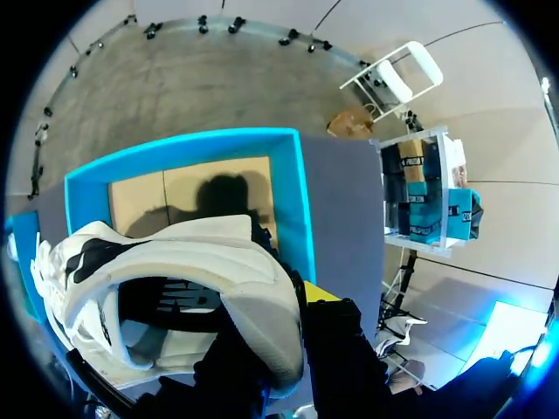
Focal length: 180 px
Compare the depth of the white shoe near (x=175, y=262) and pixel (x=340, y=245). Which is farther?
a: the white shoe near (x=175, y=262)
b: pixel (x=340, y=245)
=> b: pixel (x=340, y=245)
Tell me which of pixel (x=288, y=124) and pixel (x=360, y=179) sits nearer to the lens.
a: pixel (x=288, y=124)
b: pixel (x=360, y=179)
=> b: pixel (x=360, y=179)
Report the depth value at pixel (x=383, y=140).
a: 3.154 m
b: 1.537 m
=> b: 1.537 m
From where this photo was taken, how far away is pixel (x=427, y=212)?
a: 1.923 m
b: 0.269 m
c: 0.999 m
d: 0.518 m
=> c: 0.999 m
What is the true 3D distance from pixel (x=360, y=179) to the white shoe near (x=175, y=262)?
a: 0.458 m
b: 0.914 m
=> a: 0.458 m
